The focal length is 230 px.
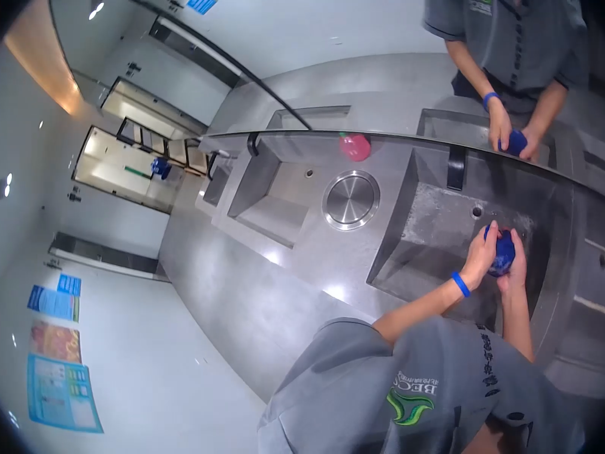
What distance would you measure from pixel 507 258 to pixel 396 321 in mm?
253

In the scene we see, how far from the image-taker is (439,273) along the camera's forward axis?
0.624 meters

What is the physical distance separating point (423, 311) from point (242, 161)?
1091mm

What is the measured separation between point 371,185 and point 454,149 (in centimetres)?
29.1

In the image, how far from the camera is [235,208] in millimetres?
1139

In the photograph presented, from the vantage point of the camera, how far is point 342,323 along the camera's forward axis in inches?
12.70

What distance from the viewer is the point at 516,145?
12.55 inches

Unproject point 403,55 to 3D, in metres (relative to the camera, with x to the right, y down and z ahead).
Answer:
(0.965, -1.649, 1.630)

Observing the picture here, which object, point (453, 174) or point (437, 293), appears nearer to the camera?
point (437, 293)

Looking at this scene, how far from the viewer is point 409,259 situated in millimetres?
697

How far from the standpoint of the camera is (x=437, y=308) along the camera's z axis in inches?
13.00

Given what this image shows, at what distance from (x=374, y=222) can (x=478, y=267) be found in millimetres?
366

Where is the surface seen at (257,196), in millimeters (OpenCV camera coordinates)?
(-239, -162, 1221)

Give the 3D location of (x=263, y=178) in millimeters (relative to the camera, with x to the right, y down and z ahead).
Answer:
(-210, -256, 1214)

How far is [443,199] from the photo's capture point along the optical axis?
2.323ft

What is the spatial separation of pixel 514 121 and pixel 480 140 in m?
0.174

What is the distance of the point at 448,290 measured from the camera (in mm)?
335

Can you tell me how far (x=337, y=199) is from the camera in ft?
2.475

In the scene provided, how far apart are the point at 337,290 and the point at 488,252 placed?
0.474m
